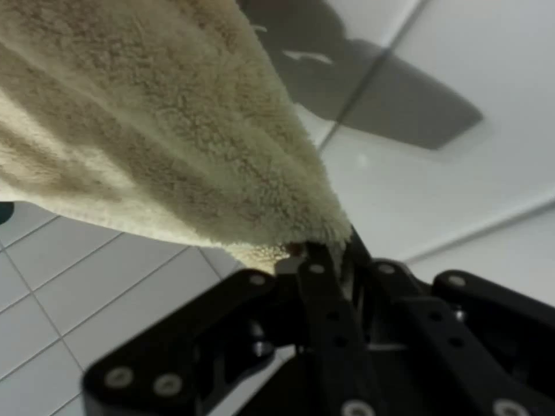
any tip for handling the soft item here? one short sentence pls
Pinch a good fold of the fabric and move slowly so it doesn't slip or snag in the gripper.
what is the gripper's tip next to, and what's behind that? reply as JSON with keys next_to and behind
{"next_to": "beige towel", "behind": "white tiles"}
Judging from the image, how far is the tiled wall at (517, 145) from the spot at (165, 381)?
Roughly 13.3 cm.
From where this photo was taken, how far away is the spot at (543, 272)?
Roughly 17.3 cm.
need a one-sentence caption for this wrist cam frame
A black robot gripper at a fuzzy beige towel, with white tiles behind.
